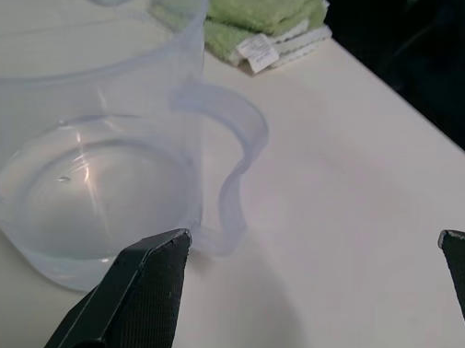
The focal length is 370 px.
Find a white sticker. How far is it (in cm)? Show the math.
Position in the image: (256, 48)
Opposite edges: (248, 38), (267, 66)
Apparent span = √((267 − 248)² + (66 − 38)²) = 34 px
Real span ≈ 2.7 cm
Depth = focal length × real span / apparent span = 370 × 2.7 / 34 = 29.4 cm
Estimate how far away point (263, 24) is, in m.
0.291
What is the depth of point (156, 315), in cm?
7.4
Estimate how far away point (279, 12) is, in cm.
29.1
